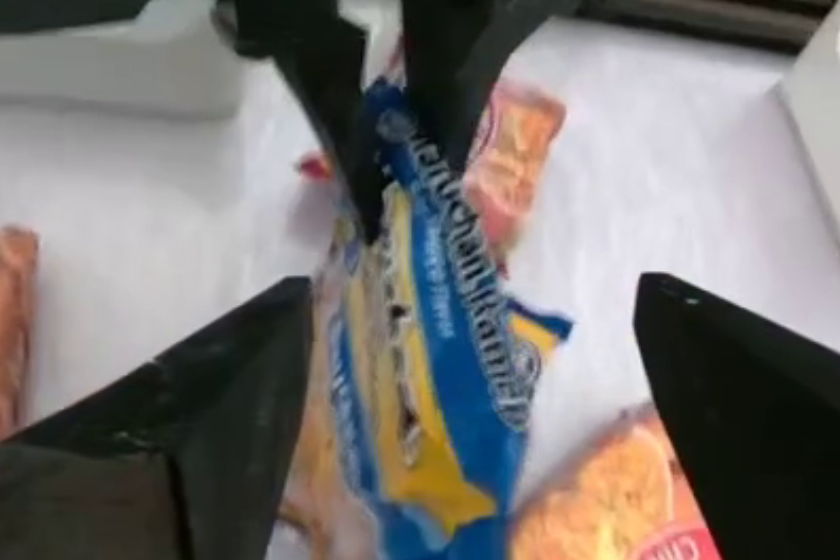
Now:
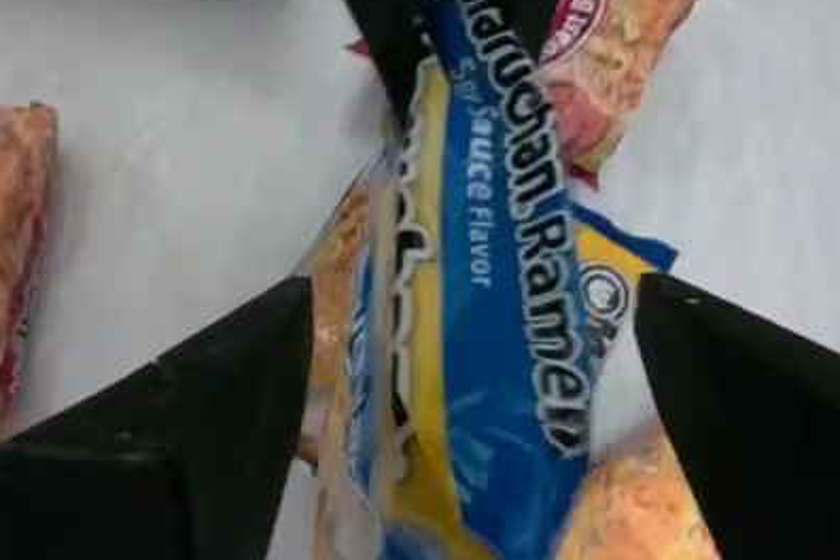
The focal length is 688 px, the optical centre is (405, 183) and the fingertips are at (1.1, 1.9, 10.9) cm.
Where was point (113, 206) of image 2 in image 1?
[88, 319]
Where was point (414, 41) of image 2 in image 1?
[376, 170]
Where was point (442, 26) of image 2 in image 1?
[394, 158]
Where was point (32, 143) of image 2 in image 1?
[20, 265]
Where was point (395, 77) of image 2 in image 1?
[363, 197]
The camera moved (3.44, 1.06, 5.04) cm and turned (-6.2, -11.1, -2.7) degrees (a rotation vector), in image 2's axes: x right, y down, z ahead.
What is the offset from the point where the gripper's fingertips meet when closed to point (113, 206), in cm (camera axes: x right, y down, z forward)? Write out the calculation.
Same point in image 1: (88, 319)
Lens distortion: small
Without the rotation = (88, 319) rotated by (6.2, 11.1, 2.7) degrees = (237, 226)
Disparity in x = 237 - 113 = 124 px
Pixels from centre = 237 - 405 = -168 px
Depth = (focal length * move right - pixels from centre * move ahead) / disparity = (688 * 3.44 - (-168) * 5.04) / 124 = (2366.72 - (-846.72)) / 124 = 3213.44 / 124 = 25.9 cm
Right of the camera = (x - centre x) * depth / focal length = (113 - 405) * 25.9 / 688 = -11.0 cm
Down from the camera = (y - centre y) * depth / focal length = (206 - 183) * 25.9 / 688 = 0.9 cm
Offset = (right, down, depth) - fingertips = (-11.0, 0.9, 25.9) - (1.1, 1.9, 10.9) = (-12.1, -1.0, 15.0) cm
Would the fingertips close on that exact spot? no
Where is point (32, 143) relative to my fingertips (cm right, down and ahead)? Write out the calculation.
Same point in image 1: (20, 265)
Lens distortion: small
Without the rotation = (20, 265) rotated by (6.2, 11.1, 2.7) degrees = (180, 173)
Disparity in x = 180 - 32 = 148 px
Pixels from centre = 180 - 405 = -225 px
Depth = (focal length * move right - pixels from centre * move ahead) / disparity = (688 * 3.44 - (-225) * 5.04) / 148 = (2366.72 - (-1134)) / 148 = 3500.72 / 148 = 23.7 cm
Right of the camera = (x - centre x) * depth / focal length = (32 - 405) * 23.7 / 688 = -12.8 cm
Down from the camera = (y - centre y) * depth / focal length = (143 - 183) * 23.7 / 688 = -1.4 cm
Offset = (right, down, depth) - fingertips = (-12.8, -1.4, 23.7) - (1.1, 1.9, 10.9) = (-13.9, -3.3, 12.8) cm
Would the fingertips close on that exact spot? no
